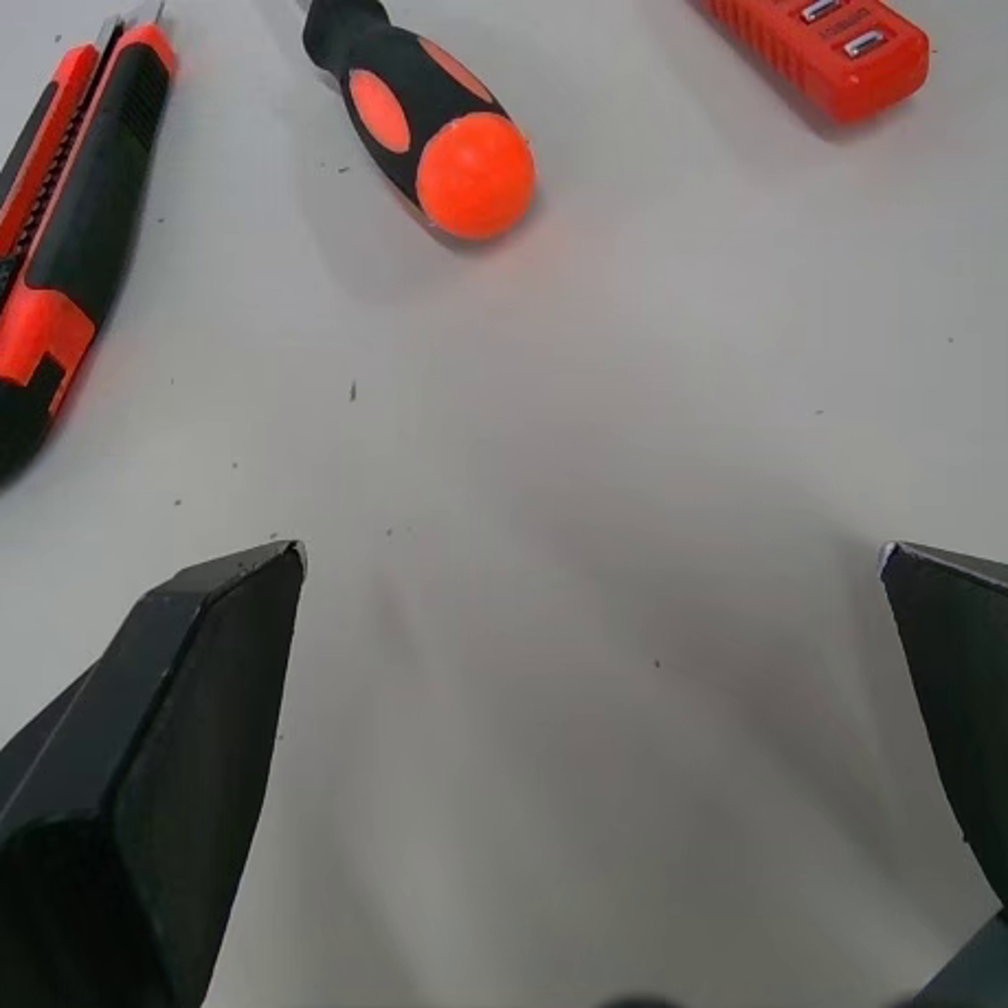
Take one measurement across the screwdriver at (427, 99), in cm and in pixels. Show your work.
Real span ≈ 2.2 cm
Opposite edges: (370, 151), (464, 68)
Apparent span = √((464 - 370)² + (151 - 68)²) = 125 px
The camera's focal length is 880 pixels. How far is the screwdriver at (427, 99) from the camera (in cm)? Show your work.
Depth = focal length × real span / apparent span = 880 × 2.2 / 125 = 15.5 cm
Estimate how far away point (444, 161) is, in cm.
13.9
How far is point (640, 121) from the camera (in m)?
0.16
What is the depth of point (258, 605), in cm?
8.7
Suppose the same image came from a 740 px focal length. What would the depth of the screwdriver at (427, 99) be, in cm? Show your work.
Depth = focal length × real span / apparent span = 740 × 2.2 / 125 = 13.0 cm
